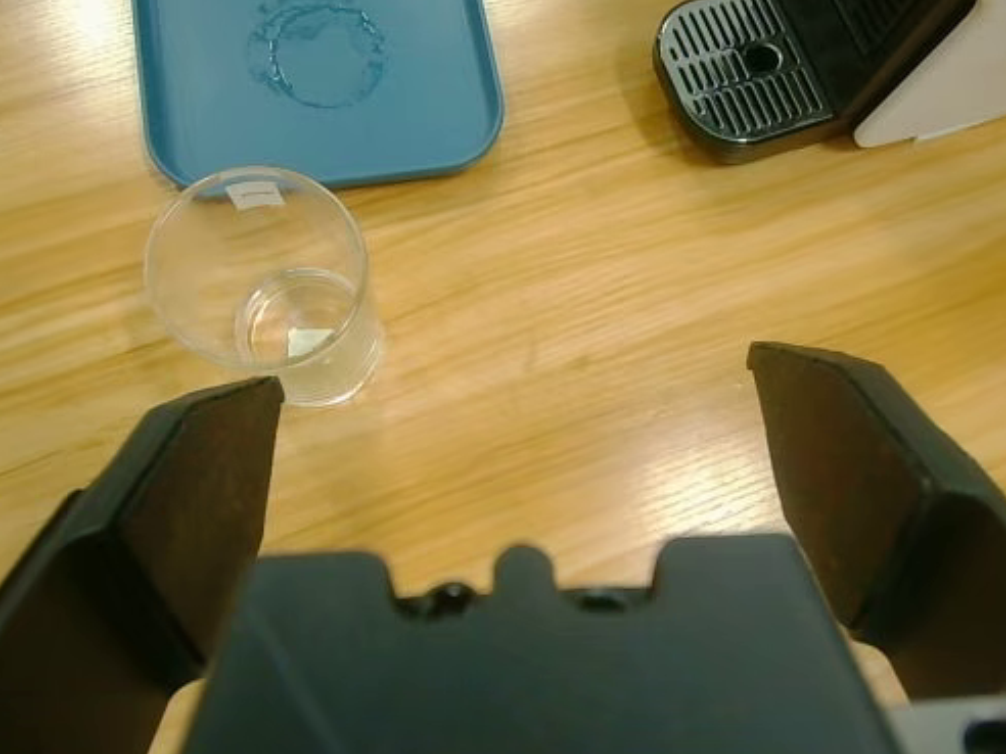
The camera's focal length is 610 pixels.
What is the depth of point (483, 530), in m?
0.277
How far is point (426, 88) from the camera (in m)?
0.308
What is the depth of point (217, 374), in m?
0.278
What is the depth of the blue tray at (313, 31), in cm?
29.9
